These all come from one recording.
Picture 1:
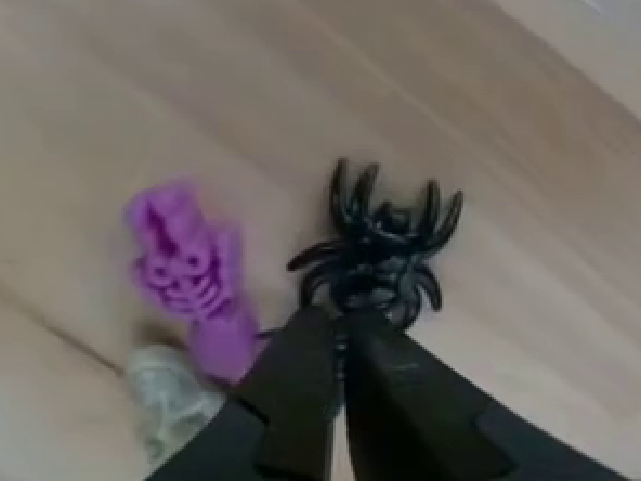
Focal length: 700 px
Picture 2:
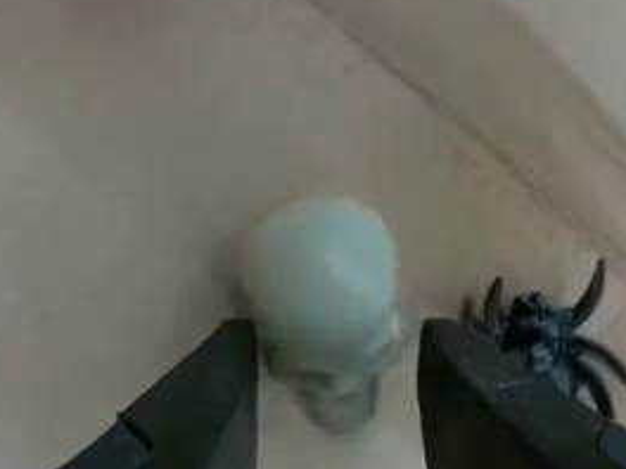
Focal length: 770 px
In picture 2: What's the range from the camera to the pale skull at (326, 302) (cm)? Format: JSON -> {"answer_cm": 10.7}
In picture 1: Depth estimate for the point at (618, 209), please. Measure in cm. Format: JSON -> {"answer_cm": 11.9}
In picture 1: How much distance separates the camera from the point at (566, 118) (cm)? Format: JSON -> {"answer_cm": 11.3}
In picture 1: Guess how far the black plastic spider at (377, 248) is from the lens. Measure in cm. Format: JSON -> {"answer_cm": 12.1}
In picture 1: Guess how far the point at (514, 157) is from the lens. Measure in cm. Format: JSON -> {"answer_cm": 11.6}
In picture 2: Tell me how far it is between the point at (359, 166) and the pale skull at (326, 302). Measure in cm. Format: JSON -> {"answer_cm": 1.9}
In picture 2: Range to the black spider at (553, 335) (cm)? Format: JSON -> {"answer_cm": 11.6}
